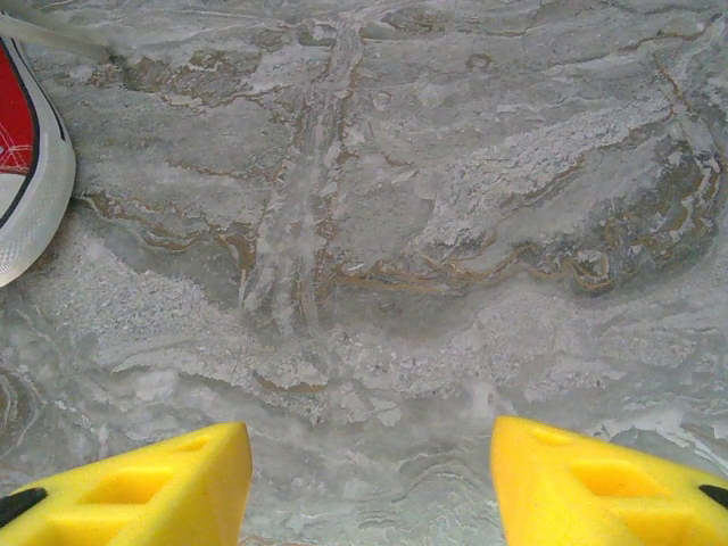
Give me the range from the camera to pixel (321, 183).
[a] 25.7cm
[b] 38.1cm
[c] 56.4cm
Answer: [a] 25.7cm
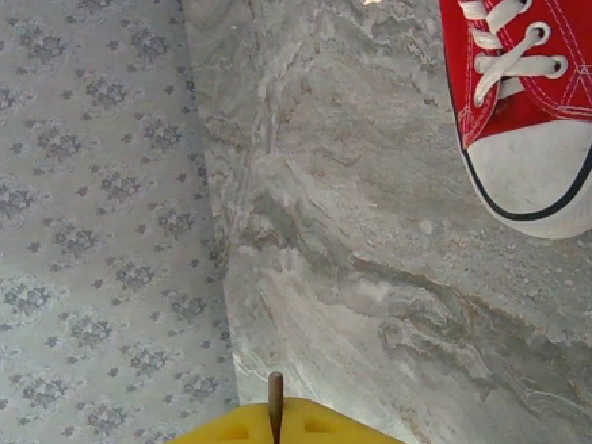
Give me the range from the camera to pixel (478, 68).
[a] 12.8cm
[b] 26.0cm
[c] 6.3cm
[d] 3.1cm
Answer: [b] 26.0cm
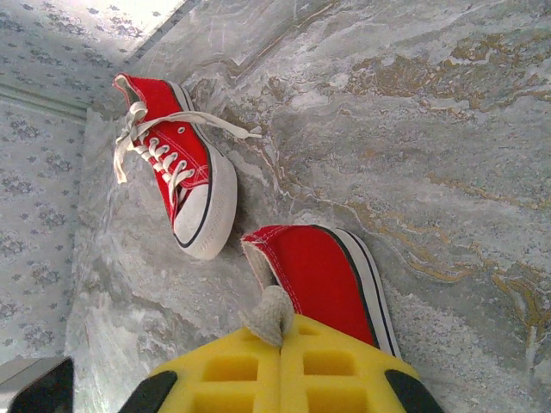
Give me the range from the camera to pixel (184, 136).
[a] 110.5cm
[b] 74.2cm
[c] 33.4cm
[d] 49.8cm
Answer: [c] 33.4cm
